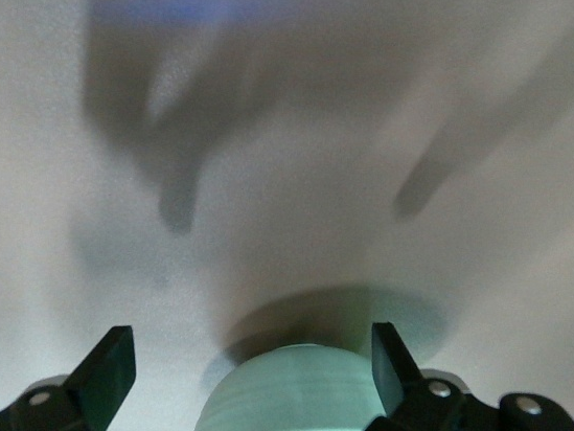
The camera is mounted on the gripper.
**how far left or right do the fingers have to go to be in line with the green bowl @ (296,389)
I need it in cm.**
2 cm right

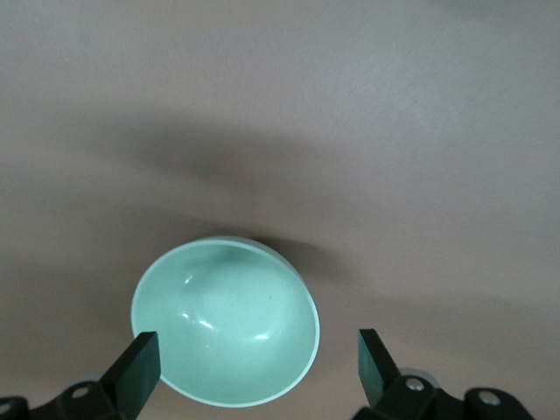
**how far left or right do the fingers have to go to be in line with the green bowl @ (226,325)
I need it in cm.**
4 cm left

